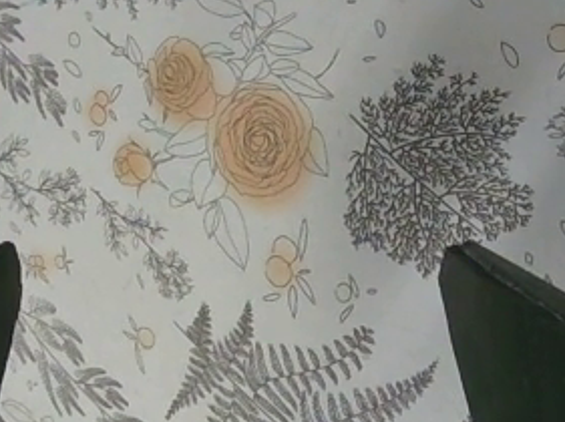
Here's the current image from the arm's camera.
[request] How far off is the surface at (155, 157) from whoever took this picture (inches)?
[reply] 11.4
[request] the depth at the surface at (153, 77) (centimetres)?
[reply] 28.6
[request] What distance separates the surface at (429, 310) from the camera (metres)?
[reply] 0.241
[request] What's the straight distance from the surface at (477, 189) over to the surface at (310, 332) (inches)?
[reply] 2.9
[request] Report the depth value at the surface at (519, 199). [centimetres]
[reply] 22.3
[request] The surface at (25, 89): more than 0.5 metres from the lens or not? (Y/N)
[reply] N
